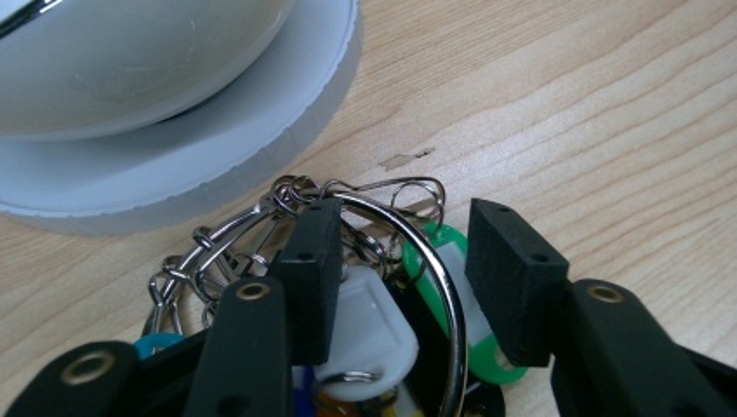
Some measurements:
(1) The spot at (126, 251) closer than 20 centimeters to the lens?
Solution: Yes
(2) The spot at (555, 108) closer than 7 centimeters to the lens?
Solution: No
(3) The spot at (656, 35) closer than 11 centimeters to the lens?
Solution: No
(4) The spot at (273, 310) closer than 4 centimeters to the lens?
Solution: No
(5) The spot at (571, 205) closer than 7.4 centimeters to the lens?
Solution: No
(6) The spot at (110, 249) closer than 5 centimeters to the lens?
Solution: No
